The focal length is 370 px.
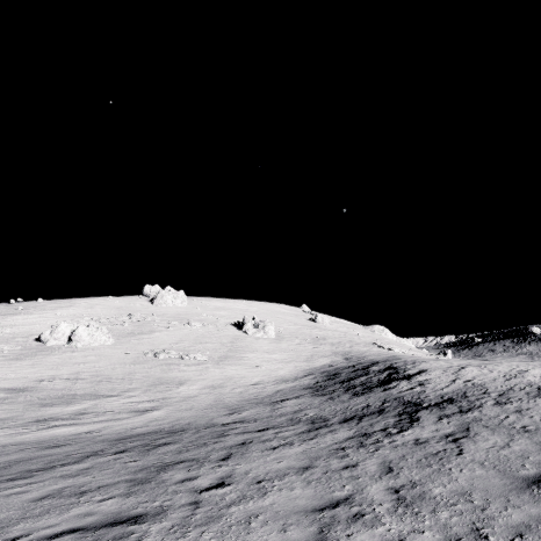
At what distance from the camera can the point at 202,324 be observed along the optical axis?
2424 inches

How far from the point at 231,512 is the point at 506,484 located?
555 cm

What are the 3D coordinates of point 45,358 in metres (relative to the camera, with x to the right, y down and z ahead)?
(-21.56, 8.63, 38.96)

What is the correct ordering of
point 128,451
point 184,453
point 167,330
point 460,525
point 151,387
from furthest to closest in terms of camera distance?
point 167,330, point 151,387, point 128,451, point 184,453, point 460,525

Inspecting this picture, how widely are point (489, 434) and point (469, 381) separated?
10.7 meters

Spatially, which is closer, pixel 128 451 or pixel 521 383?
pixel 128 451

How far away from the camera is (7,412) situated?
78.3 feet

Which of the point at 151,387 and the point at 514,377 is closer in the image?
the point at 514,377

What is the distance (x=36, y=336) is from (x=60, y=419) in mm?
30514

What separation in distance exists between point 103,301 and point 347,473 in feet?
227

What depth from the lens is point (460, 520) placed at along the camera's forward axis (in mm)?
6045

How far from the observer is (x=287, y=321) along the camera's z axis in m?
79.0

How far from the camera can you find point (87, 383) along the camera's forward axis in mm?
31298

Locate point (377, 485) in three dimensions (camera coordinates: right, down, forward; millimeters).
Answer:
(2393, 4743, 8005)

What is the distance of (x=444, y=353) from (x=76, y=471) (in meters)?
68.9

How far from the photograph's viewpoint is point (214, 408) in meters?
23.0

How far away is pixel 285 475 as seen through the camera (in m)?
9.27

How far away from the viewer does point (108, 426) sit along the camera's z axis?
1935 cm

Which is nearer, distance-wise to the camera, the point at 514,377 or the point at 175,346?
the point at 514,377

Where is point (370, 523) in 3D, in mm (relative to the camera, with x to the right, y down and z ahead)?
(1775, 4399, 6361)

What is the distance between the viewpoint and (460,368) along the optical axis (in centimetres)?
2518

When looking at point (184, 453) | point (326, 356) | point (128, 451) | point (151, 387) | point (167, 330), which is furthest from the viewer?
point (167, 330)

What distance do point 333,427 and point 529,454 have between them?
7.01 metres
